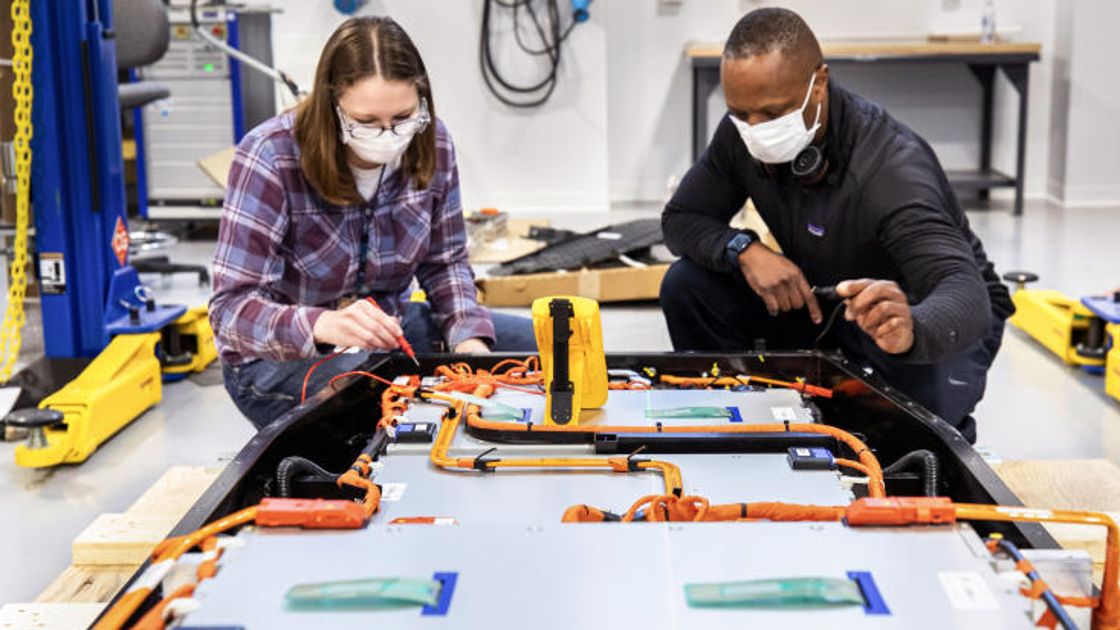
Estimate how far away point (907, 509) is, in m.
1.225
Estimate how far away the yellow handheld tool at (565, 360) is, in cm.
171.4
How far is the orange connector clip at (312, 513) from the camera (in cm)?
124.8
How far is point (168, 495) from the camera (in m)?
2.510
